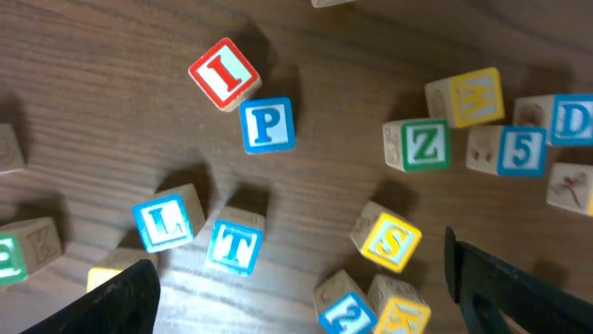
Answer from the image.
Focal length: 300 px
Dragging the J-marked block at <170, 218> to the left in the image: away from the centre or toward the centre?

away from the centre

From the camera's view, the space between the J-marked block at <170, 218> and the wooden cube at <30, 239> lies on which side of the J-marked block at <170, 218>, right or left?

left

Would taping a card over the right half of the image leave the wooden cube at <30, 239> mostly uncovered?

yes

